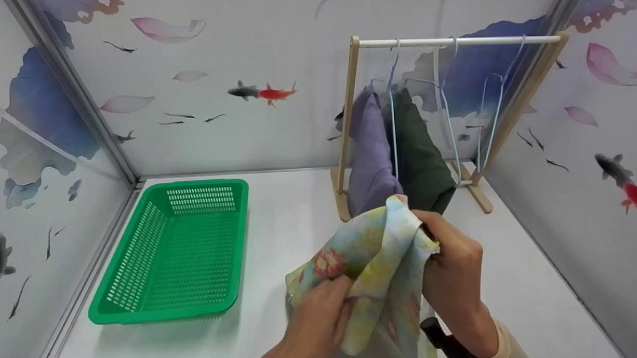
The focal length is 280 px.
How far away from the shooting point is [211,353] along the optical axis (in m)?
0.549

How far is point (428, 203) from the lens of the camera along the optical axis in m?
0.605

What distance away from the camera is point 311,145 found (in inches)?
36.37

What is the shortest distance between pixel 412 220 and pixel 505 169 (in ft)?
2.595

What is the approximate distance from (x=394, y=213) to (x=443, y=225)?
51mm

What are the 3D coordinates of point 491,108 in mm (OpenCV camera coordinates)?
(552, -224, 882)

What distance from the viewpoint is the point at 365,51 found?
75.5 cm

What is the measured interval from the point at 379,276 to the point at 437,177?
0.355 meters

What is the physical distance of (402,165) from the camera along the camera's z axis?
28.11 inches

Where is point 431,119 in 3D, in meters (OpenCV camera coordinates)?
(0.362, -0.190, 0.885)

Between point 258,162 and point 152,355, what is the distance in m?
0.593

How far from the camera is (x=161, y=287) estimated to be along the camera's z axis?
0.633 meters

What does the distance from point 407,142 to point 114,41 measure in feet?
2.447

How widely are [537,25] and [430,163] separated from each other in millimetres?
492

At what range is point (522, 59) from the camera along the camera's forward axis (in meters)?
0.777

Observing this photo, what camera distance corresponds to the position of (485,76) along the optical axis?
796mm

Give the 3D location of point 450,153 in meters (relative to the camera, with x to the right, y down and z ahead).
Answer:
(0.475, -0.092, 0.996)

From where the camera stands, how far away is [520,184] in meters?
0.843
